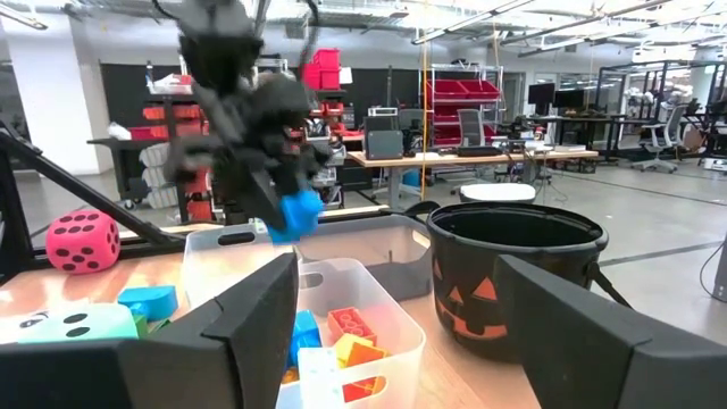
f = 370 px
- How far off is the spot at pixel (458, 128) from whoever took this picture?
A: 359.6 centimetres
B: 605.4 centimetres
C: 1019.0 centimetres
- A
- Can you see whether the spot at pixel (39, 301) or the spot at pixel (448, 292) is farther from the camera?
A: the spot at pixel (39, 301)
B: the spot at pixel (448, 292)
- A
- What's the distance from my viewpoint to the spot at pixel (504, 352)?
A: 35.3 centimetres
B: 52.3 centimetres
- A
- The spot at pixel (292, 194) is how far from the spot at pixel (418, 361)?
A: 33.9 centimetres
B: 66.4 centimetres
C: 17.3 centimetres
- C
- Which one is closer to the lens, the spot at pixel (292, 194) or the spot at pixel (631, 153), in this image?
A: the spot at pixel (631, 153)
B: the spot at pixel (292, 194)
- B
- I'd like to know the distance between the spot at pixel (504, 352) and the spot at pixel (631, 153).
A: 608.5 centimetres
B: 937.6 centimetres
- A
